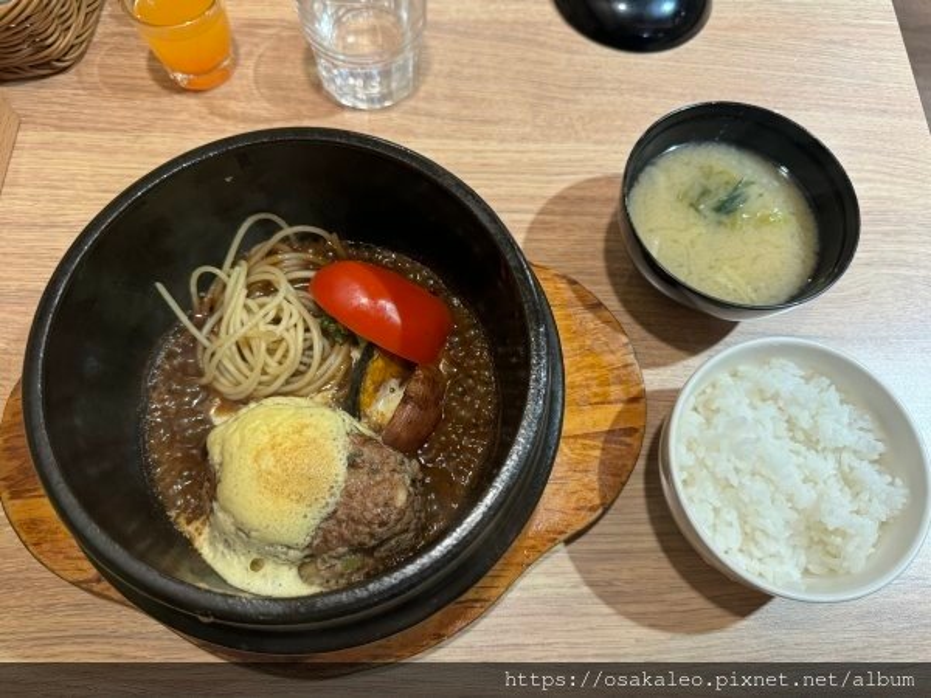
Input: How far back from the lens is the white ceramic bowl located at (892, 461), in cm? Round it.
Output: Approximately 46 cm.
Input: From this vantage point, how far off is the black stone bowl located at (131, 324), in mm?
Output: It's roughly 485 mm from the lens.
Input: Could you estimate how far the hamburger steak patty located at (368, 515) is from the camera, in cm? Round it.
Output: Roughly 43 cm from the viewpoint.
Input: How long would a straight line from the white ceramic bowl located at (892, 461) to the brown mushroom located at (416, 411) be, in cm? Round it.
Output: It comes to 19 cm.
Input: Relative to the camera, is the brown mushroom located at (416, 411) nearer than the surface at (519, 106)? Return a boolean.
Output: true
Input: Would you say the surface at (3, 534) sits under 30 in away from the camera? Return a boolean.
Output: true
